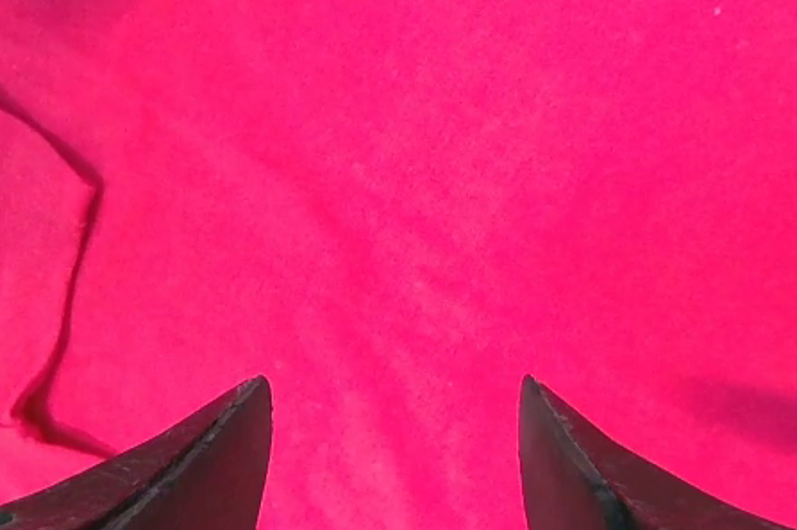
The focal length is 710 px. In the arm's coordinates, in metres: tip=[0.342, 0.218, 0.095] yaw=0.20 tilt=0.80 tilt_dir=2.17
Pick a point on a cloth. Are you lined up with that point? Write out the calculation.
Cloth: at (392, 152)
Spot straight below the gripper: (496, 333)
Gap right in the image ≈ -0.034 m
Gap up in the image ≈ 0.057 m
Image right, in the arm's axes = (cos(yaw), sin(yaw)) = (cos(0.20), sin(0.20)) = (0.980, 0.199)
Image up, in the arm's axes = (-sin(yaw), cos(yaw)) = (-0.199, 0.980)
Move = gap right × image right + gap up × image up = -0.034 × (0.980, 0.199) + 0.057 × (-0.199, 0.980) = (-0.045, 0.049) m
Goal = tip + move = (0.342, 0.218) + (-0.045, 0.049) = (0.297, 0.267) m
Length of the move = √((-0.045)² + 0.049²) = 0.067 m
Lined up (within 0.02 m)? 0.067 ≥ 0.02, so no
